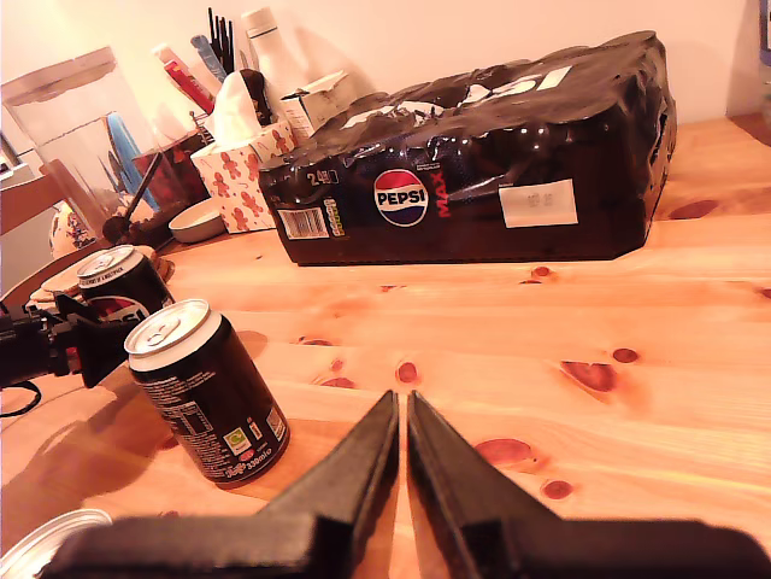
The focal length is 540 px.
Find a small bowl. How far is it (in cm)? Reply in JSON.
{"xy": [199, 222], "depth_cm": 84.2}
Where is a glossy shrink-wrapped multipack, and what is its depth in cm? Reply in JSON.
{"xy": [515, 162], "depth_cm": 44.2}
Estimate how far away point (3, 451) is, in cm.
50.4
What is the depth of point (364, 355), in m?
0.449
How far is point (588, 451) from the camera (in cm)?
30.0
